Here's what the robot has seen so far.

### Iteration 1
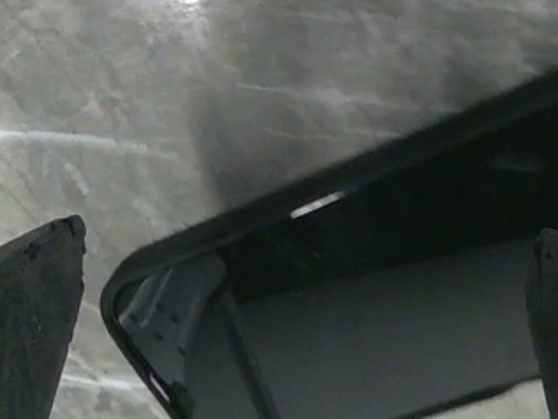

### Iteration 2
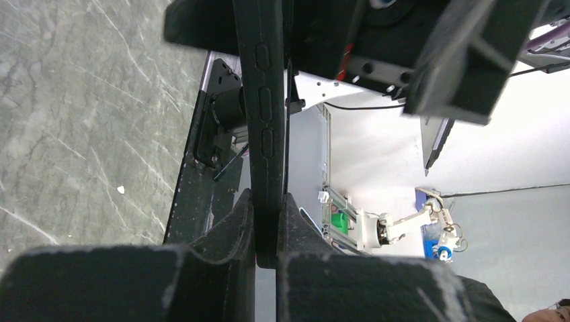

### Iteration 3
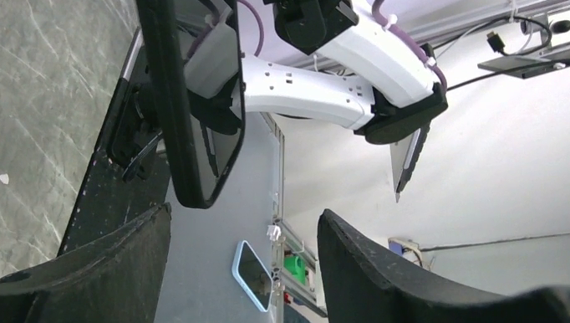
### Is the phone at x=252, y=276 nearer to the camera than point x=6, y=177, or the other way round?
point x=6, y=177

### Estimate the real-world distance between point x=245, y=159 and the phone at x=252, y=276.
25 cm

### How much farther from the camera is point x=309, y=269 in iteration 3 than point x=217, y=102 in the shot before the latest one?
56 cm

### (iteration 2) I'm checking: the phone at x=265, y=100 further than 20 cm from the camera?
nope

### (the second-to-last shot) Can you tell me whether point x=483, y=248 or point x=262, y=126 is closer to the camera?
point x=262, y=126

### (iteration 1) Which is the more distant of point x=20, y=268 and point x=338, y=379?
point x=338, y=379

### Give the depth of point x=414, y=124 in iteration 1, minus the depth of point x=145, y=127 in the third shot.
-28 cm

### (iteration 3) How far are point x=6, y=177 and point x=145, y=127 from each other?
19 cm

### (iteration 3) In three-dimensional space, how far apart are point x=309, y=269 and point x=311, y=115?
66 cm

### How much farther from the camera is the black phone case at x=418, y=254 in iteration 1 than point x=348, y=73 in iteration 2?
3 cm

